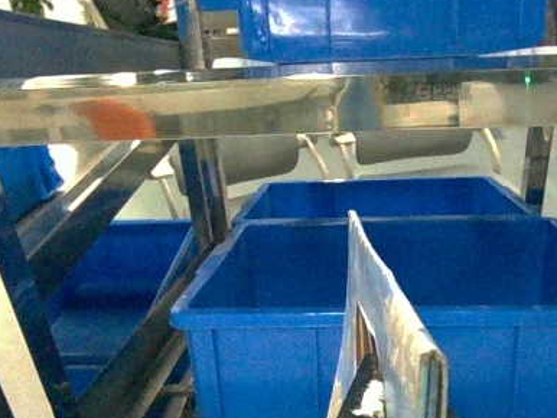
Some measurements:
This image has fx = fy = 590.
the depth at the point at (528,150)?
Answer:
About 107.4 cm.
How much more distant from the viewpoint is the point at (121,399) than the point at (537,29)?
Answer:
About 12.9 cm.
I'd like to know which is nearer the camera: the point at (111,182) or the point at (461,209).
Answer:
The point at (111,182).
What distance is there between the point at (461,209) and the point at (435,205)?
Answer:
About 5.2 cm.
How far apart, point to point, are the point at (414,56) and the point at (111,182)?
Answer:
About 44.4 cm.
